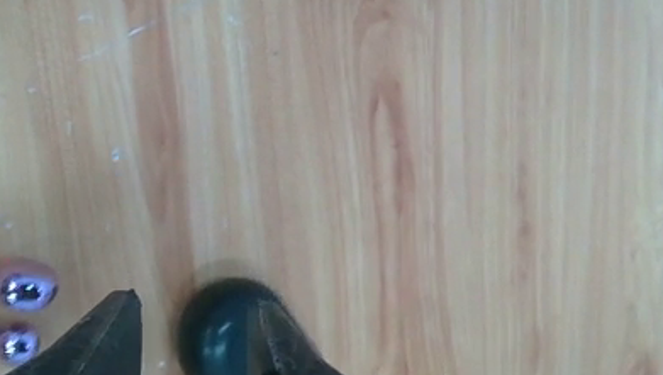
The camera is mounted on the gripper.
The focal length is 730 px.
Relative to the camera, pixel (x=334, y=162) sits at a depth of 26.3 centimetres.
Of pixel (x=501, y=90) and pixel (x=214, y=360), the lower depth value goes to pixel (x=214, y=360).
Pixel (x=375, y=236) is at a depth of 28.2 centimetres.
